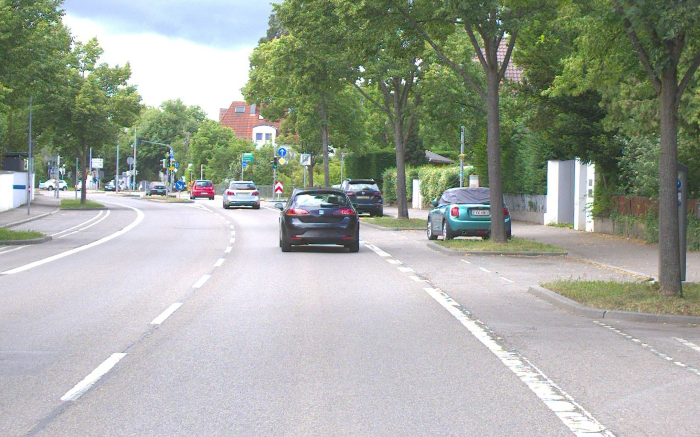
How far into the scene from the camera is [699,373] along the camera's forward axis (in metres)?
13.0

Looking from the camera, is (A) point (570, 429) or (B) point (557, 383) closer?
(A) point (570, 429)

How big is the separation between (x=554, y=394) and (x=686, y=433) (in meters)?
1.83

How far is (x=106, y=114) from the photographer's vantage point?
7989 centimetres

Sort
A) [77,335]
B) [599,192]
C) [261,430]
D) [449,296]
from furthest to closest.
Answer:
[599,192] > [449,296] > [77,335] > [261,430]

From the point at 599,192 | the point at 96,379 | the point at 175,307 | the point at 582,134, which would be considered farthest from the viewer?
the point at 599,192

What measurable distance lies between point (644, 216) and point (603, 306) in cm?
2230

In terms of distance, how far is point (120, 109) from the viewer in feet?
261

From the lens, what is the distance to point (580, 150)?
42.6 m

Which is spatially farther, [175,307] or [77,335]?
[175,307]

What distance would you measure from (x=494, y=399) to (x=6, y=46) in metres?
29.5

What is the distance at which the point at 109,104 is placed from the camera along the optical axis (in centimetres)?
7920

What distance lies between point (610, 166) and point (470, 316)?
26.6m

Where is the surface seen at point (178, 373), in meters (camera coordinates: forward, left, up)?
(12.61, 1.37, -1.22)

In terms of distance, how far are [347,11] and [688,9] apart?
742 inches

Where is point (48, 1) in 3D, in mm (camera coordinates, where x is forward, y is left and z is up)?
(39839, 7570, 5430)

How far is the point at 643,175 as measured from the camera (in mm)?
41272

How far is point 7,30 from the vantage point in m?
38.9

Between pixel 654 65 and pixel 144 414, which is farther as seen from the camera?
pixel 654 65

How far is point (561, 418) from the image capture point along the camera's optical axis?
10533 millimetres

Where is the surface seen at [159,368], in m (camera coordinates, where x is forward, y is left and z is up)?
(13.11, 1.57, -1.23)

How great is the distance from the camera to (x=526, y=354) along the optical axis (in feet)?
47.4

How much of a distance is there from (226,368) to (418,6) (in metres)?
25.0
